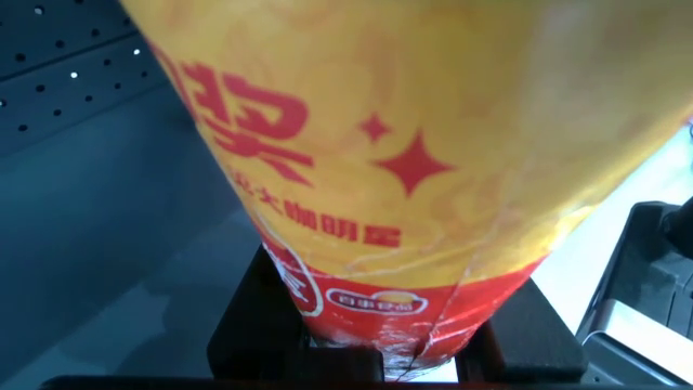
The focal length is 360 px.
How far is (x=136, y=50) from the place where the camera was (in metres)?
0.308
